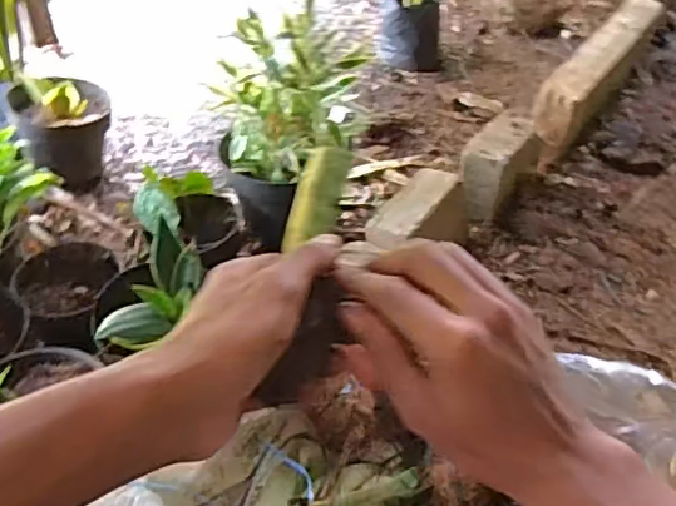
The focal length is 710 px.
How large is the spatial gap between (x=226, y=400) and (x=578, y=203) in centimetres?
110.5

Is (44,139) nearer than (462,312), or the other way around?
(462,312)

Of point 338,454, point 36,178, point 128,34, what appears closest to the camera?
point 338,454

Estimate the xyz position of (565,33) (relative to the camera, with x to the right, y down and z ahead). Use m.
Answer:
(0.617, -0.598, 1.885)

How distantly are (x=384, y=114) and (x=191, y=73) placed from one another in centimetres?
54.8

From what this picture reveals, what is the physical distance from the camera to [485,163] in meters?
1.175

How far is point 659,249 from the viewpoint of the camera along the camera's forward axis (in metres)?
1.222

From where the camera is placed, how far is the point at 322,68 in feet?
3.385

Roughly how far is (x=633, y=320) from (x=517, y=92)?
674mm

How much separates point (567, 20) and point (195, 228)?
134.8 centimetres

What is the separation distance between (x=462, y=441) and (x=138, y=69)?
1.645 m

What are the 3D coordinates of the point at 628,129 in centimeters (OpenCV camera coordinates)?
(61.2, -25.9, 145.9)

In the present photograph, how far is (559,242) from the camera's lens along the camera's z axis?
1208 millimetres

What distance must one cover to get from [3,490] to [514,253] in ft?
3.338

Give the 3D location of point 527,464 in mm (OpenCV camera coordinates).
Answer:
(86, 95, 320)

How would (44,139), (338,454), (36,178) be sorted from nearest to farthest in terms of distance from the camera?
(338,454), (36,178), (44,139)

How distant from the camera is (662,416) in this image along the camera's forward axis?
946mm

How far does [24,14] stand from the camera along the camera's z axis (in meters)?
1.688

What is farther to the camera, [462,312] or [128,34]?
[128,34]

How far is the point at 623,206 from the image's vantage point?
1.313m

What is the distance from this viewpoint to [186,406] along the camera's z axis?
299 mm

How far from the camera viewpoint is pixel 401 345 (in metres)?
0.332

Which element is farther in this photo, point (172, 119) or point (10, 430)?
point (172, 119)
